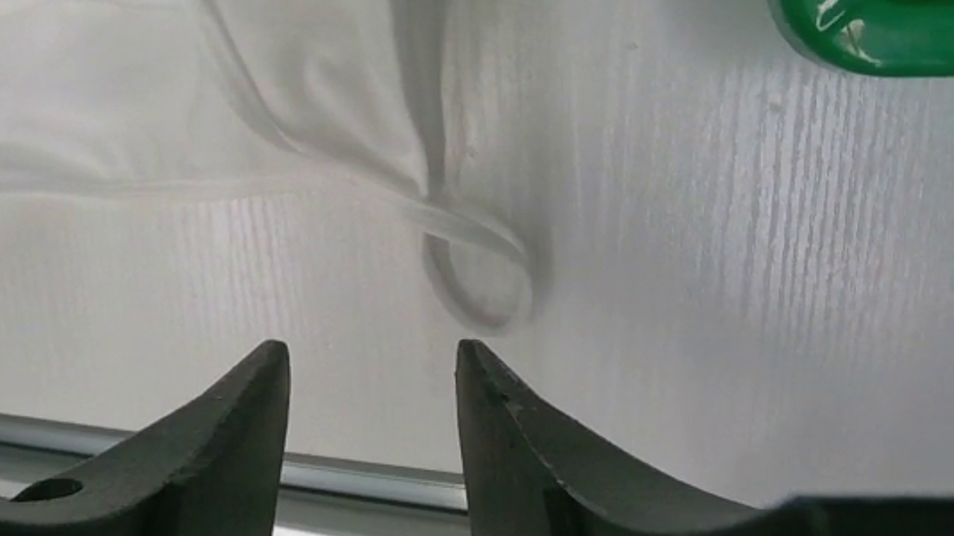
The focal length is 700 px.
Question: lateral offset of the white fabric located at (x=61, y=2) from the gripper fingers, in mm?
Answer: Should be 102 millimeters to the left.

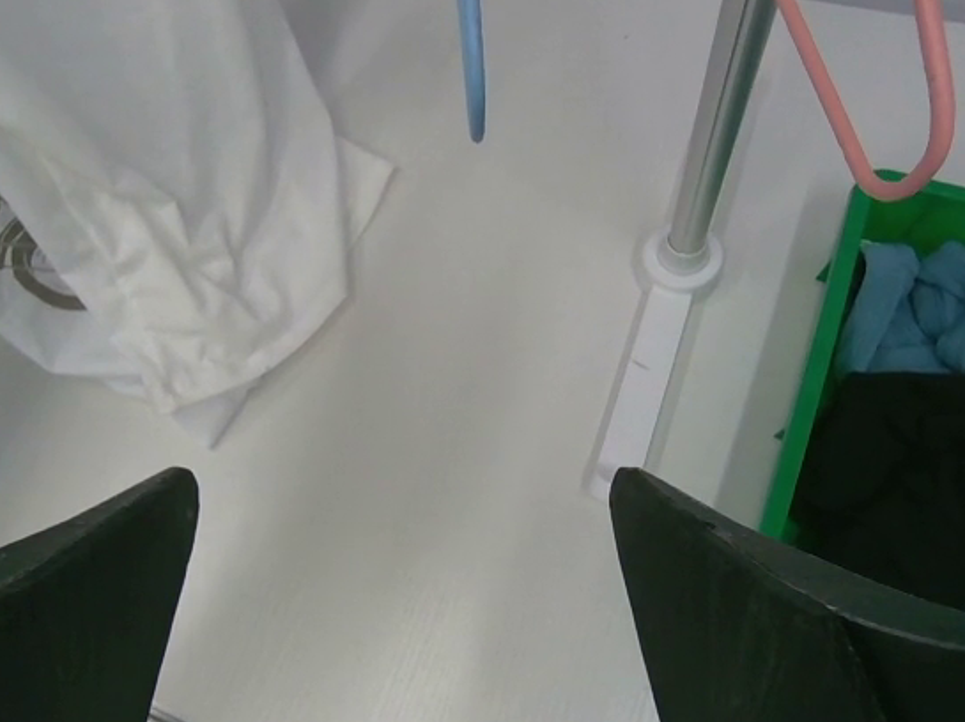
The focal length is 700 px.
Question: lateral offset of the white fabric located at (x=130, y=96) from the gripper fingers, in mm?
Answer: Should be 186 millimeters to the left.

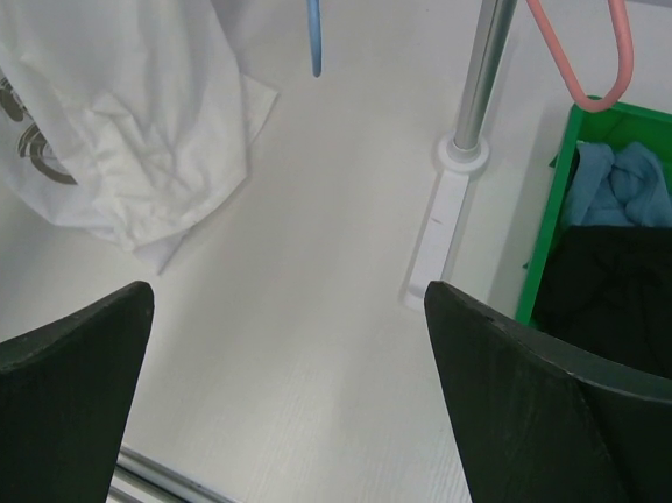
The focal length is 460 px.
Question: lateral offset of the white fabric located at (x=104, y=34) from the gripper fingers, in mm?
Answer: Should be 192 millimeters to the left.

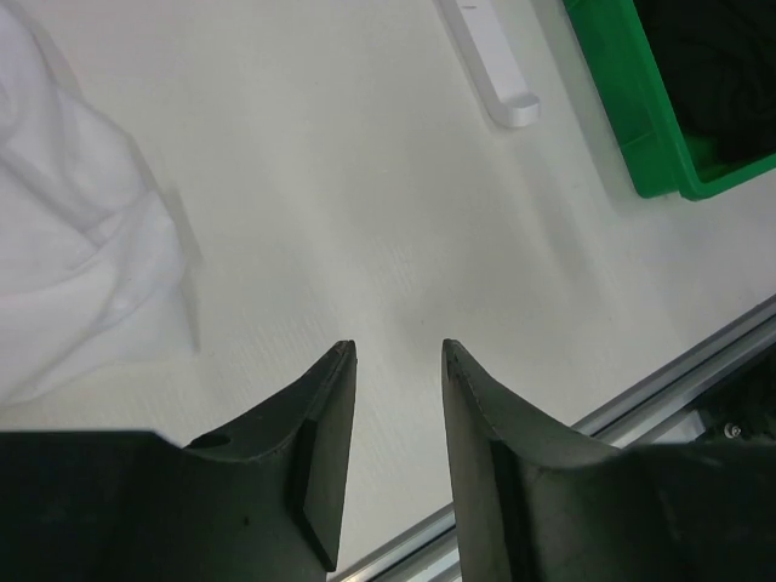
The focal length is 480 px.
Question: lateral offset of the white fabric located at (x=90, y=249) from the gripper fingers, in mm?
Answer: Should be 158 millimeters to the left.

